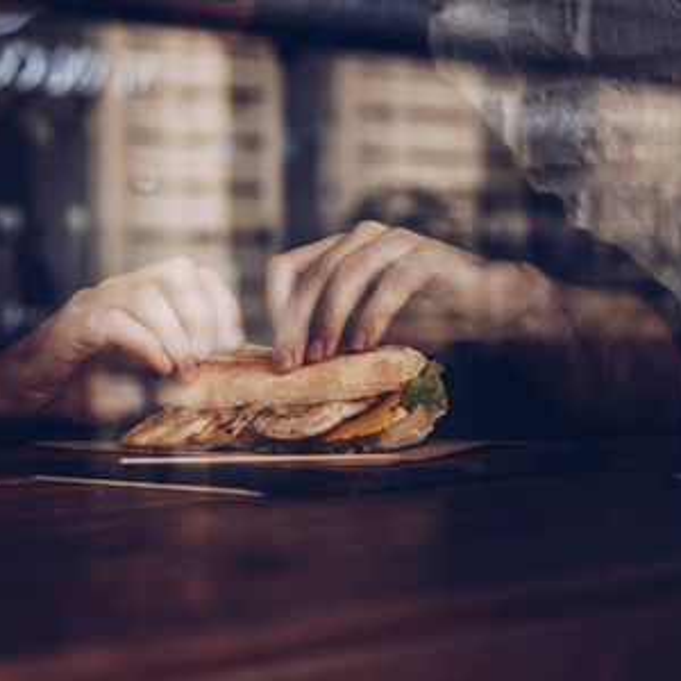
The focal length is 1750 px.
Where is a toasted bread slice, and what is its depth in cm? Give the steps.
Pixel: (296, 384)
Edge pixels: (160, 391), (425, 364)
Size in pixels = sqrt((425 - 160)^2 + (391 - 364)^2) = 266 px
Actual size: about 16.3 cm
Depth = focal length * actual size / size in pixels = 1750 * 16.3 / 266 = 107.2 cm
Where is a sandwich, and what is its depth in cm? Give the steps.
Pixel: (298, 405)
Edge pixels: (121, 439), (443, 393)
Size in pixels = sqrt((443 - 121)^2 + (439 - 393)^2) = 325 px
Actual size: about 19.6 cm
Depth = focal length * actual size / size in pixels = 1750 * 19.6 / 325 = 105.5 cm
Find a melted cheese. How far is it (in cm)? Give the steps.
Pixel: (366, 421)
Edge pixels: (321, 441), (400, 400)
Size in pixels = sqrt((400 - 321)^2 + (441 - 400)^2) = 89 px
Actual size: about 5.2 cm
Depth = focal length * actual size / size in pixels = 1750 * 5.2 / 89 = 102.2 cm
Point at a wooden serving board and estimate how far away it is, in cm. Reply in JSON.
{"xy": [284, 468], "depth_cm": 90.5}
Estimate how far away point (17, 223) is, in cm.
149.6
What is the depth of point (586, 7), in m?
1.58
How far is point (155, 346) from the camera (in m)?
1.09
